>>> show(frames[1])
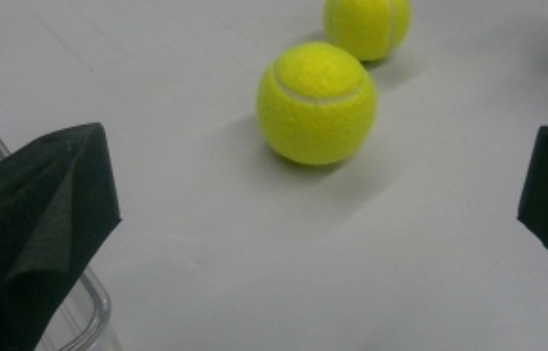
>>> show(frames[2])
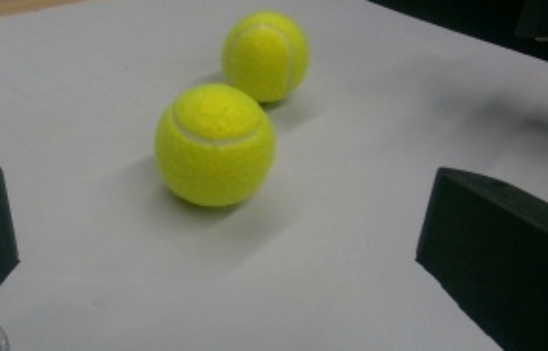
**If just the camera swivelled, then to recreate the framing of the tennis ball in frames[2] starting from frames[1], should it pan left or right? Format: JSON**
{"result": "right"}

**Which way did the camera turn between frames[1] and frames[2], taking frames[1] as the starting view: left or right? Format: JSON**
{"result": "right"}

